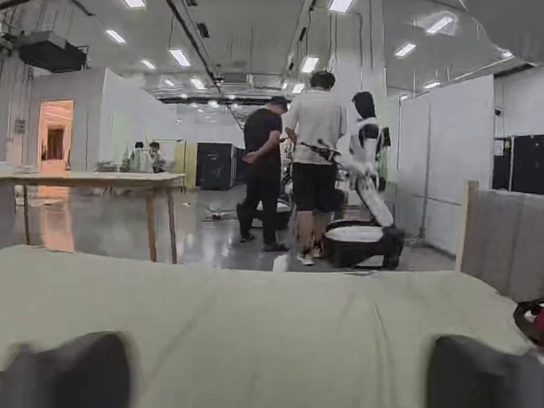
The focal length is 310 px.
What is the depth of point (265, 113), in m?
2.929
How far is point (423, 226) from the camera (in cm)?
329.2
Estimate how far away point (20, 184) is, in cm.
172.1
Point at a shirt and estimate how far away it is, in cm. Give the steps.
Pixel: (317, 118)
Endpoints: (286, 126), (346, 126)
Size in pixels = 346 - 286 = 60 px
True size ≈ 51.9 cm
Depth = focal length · true size / size in pixels = 310 · 51.9 / 60 = 268.1 cm
